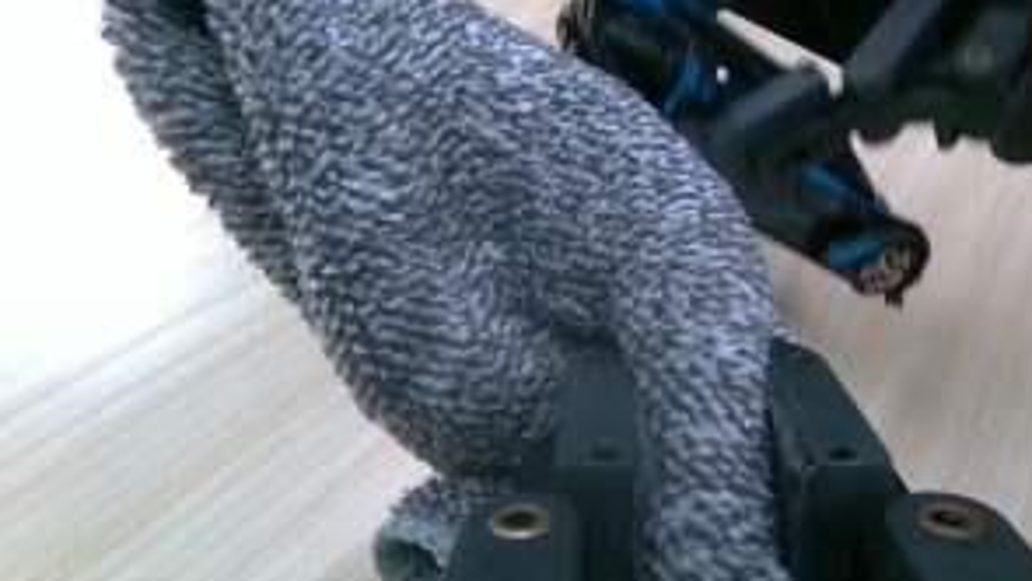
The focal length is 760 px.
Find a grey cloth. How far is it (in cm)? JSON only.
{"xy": [481, 218], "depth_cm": 11.1}
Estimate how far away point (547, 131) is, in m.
0.109
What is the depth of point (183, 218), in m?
0.271
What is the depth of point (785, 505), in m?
0.082
